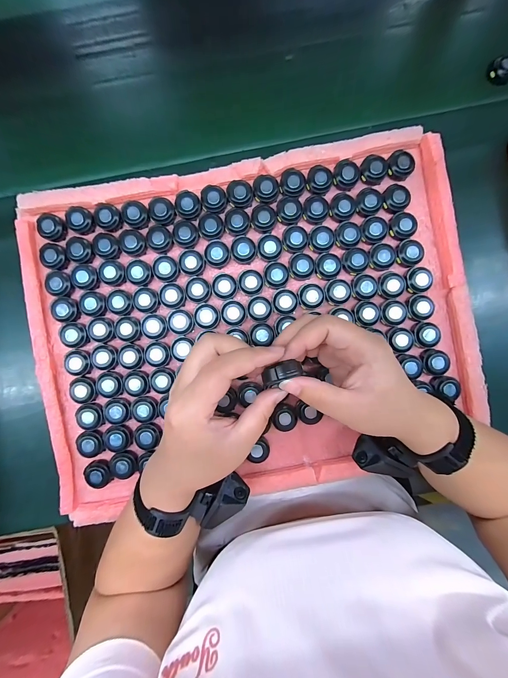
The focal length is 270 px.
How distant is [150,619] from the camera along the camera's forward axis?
0.796 ft

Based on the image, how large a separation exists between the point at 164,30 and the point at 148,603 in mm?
666

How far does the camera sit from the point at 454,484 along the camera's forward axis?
28.0cm

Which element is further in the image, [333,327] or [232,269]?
[232,269]

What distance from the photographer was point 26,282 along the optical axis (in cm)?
30.6

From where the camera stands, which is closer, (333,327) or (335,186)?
(333,327)

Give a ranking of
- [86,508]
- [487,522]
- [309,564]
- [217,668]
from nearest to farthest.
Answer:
[217,668], [309,564], [487,522], [86,508]

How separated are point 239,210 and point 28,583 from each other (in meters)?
0.84

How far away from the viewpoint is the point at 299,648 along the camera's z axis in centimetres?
17.7

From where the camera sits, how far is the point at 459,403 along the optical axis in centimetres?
31.2

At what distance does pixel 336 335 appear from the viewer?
184 mm

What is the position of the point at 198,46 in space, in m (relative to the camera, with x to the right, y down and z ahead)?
(-0.075, -0.393, 0.363)

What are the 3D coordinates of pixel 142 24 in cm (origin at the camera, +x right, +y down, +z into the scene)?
(-14.8, -41.6, 35.7)

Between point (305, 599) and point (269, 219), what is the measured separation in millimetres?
346

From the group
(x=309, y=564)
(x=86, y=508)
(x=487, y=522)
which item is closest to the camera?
(x=309, y=564)

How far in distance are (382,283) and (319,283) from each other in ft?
0.23

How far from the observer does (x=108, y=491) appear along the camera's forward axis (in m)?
0.32

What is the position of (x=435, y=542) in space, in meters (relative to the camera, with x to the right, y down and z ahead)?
(0.156, 0.175, 0.232)

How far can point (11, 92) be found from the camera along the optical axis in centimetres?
40.4

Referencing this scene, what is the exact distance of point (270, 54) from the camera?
35.0 cm

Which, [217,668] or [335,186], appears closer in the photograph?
[217,668]

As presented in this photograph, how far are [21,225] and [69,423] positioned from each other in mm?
236

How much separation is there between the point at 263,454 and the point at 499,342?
354 mm
